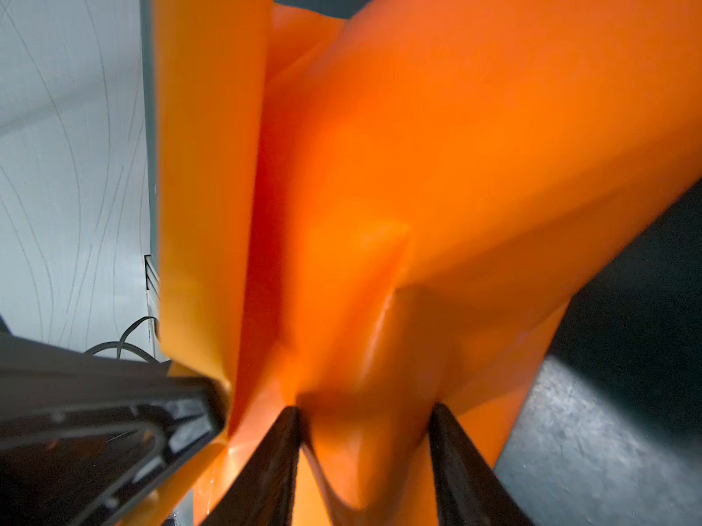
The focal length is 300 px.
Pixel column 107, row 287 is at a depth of 69.3 cm.
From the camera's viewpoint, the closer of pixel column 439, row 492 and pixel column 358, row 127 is pixel column 358, row 127.
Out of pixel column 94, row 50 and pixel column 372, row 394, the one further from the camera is pixel column 94, row 50.
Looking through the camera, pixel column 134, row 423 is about 7.4 cm away.
